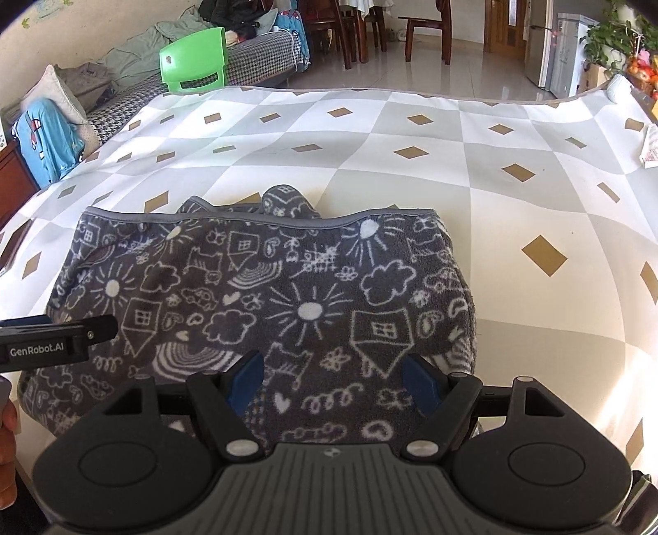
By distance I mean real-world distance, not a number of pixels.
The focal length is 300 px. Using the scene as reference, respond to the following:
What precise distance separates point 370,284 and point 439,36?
4129mm

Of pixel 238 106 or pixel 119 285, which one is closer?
pixel 119 285

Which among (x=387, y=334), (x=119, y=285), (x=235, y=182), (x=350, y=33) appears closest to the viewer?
(x=387, y=334)

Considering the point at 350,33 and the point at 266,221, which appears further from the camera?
the point at 350,33

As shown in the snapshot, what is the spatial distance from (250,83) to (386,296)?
4.985ft

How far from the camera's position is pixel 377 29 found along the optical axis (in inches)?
86.04

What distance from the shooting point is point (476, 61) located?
210.4 cm

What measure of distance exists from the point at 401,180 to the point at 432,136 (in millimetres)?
165

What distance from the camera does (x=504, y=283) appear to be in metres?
0.23

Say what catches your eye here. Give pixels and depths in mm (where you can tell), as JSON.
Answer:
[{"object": "paper", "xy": [650, 146]}, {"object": "dark grey fleece garment", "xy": [263, 296], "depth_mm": 222}]

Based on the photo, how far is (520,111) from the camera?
507 millimetres

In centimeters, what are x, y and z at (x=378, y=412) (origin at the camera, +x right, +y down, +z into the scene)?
(2.7, 7.1, 16.0)

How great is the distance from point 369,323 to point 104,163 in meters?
0.77

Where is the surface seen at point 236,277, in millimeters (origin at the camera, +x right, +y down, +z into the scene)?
(-74, -6, 235)

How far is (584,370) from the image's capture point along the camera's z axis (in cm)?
17.0

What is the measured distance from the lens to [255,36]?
130.3cm

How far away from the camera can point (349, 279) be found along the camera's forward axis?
0.732ft

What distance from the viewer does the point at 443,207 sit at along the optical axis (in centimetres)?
32.1
